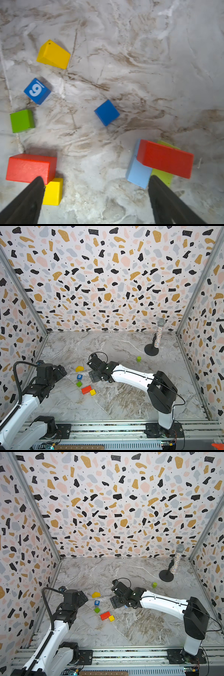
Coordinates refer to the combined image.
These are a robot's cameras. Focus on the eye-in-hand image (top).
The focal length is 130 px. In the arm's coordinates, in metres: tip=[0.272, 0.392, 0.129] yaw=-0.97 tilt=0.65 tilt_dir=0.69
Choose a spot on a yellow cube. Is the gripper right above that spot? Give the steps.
Yellow cube: pixel (53, 191)
Spot straight below the gripper: (100, 157)
Gap right in the image ≈ -0.068 m
Gap up in the image ≈ -0.043 m
Image right, in the arm's axes = (cos(yaw), sin(yaw)) = (cos(-0.97), sin(-0.97)) = (0.565, -0.825)
Image up, in the arm's axes = (-sin(yaw), cos(yaw)) = (0.825, 0.565)
Move = gap right * image right + gap up * image up = -0.068 * (0.565, -0.825) + (-0.043) * (0.825, 0.565) = (-0.074, 0.032) m
New position = tip + move = (0.272, 0.392) + (-0.074, 0.032) = (0.198, 0.424) m
Distance to move = sqrt((-0.074)^2 + 0.032^2) = 0.081 m
Lined up (within 0.02 m)? 0.081 >= 0.02, so no
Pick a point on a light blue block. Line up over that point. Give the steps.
Light blue block: pixel (138, 172)
Spot straight below the gripper: (100, 157)
Gap right in the image ≈ 0.057 m
Gap up in the image ≈ -0.018 m
Image right, in the arm's axes = (cos(yaw), sin(yaw)) = (cos(-0.97), sin(-0.97)) = (0.565, -0.825)
Image up, in the arm's axes = (-sin(yaw), cos(yaw)) = (0.825, 0.565)
Move = gap right * image right + gap up * image up = 0.057 * (0.565, -0.825) + (-0.018) * (0.825, 0.565) = (0.017, -0.057) m
New position = tip + move = (0.272, 0.392) + (0.017, -0.057) = (0.289, 0.335) m
Distance to move = sqrt(0.017^2 + (-0.057)^2) = 0.059 m
Lined up already (within 0.02 m)? 0.059 >= 0.02, so no
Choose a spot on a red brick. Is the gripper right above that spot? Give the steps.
Red brick: pixel (31, 168)
Spot straight below the gripper: (100, 157)
Gap right in the image ≈ -0.095 m
Gap up in the image ≈ -0.010 m
Image right, in the arm's axes = (cos(yaw), sin(yaw)) = (cos(-0.97), sin(-0.97)) = (0.565, -0.825)
Image up, in the arm's axes = (-sin(yaw), cos(yaw)) = (0.825, 0.565)
Move = gap right * image right + gap up * image up = -0.095 * (0.565, -0.825) + (-0.010) * (0.825, 0.565) = (-0.062, 0.073) m
New position = tip + move = (0.272, 0.392) + (-0.062, 0.073) = (0.210, 0.465) m
Distance to move = sqrt((-0.062)^2 + 0.073^2) = 0.096 m
Lined up (within 0.02 m)? 0.096 >= 0.02, so no
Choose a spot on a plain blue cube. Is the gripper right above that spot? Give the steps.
Plain blue cube: pixel (107, 112)
Spot straight below the gripper: (100, 157)
Gap right in the image ≈ 0.013 m
Gap up in the image ≈ 0.065 m
Image right, in the arm's axes = (cos(yaw), sin(yaw)) = (cos(-0.97), sin(-0.97)) = (0.565, -0.825)
Image up, in the arm's axes = (-sin(yaw), cos(yaw)) = (0.825, 0.565)
Move = gap right * image right + gap up * image up = 0.013 * (0.565, -0.825) + 0.065 * (0.825, 0.565) = (0.061, 0.026) m
New position = tip + move = (0.272, 0.392) + (0.061, 0.026) = (0.333, 0.418) m
Distance to move = sqrt(0.061^2 + 0.026^2) = 0.066 m
Lined up (within 0.02 m)? 0.066 >= 0.02, so no
